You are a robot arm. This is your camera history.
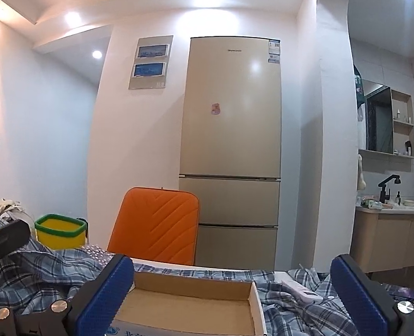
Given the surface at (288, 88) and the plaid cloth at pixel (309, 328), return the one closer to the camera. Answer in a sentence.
Between the surface at (288, 88) and the plaid cloth at pixel (309, 328), the one more in the foreground is the plaid cloth at pixel (309, 328).
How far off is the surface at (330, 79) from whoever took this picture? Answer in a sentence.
From where the picture was taken, the surface at (330, 79) is about 4.0 ft away.
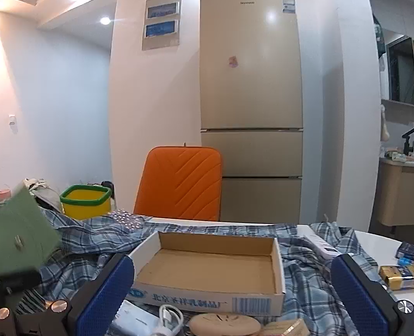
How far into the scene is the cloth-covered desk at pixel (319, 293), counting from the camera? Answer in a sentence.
The cloth-covered desk at pixel (319, 293) sits 0.9 ft from the camera.
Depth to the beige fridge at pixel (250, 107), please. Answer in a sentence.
Measured from the camera, the beige fridge at pixel (250, 107) is 3.8 ft away.
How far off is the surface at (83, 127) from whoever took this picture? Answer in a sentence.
From the lens, the surface at (83, 127) is about 9.9 ft away.
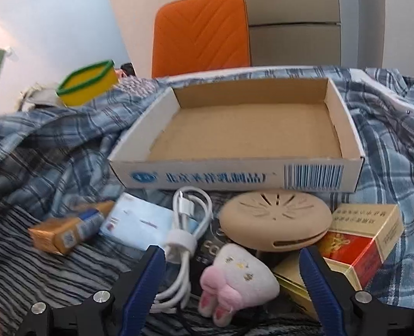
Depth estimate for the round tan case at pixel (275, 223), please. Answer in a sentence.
Along the camera's viewing axis, the round tan case at pixel (275, 223) is 0.5 ft out.
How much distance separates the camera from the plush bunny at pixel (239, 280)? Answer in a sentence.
Seen from the camera, the plush bunny at pixel (239, 280) lies at a depth of 0.4 ft.
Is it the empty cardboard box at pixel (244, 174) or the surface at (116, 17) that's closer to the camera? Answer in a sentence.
Of the surface at (116, 17) and the empty cardboard box at pixel (244, 174), the one nearer the lens is the empty cardboard box at pixel (244, 174).
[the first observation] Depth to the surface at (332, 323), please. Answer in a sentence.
The distance from the camera to the surface at (332, 323) is 0.8 ft.
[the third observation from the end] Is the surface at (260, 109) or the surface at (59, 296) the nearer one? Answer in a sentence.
Looking at the surface at (260, 109) and the surface at (59, 296), the camera sits closer to the surface at (59, 296).
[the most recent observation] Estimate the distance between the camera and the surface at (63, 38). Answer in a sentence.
The depth of the surface at (63, 38) is 7.1 ft.
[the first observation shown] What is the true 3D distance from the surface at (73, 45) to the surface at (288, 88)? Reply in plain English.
Straight-line distance, the surface at (73, 45) to the surface at (288, 88): 8.0 ft.
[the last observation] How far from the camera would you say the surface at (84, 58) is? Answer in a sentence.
The surface at (84, 58) has a depth from the camera of 8.3 ft.
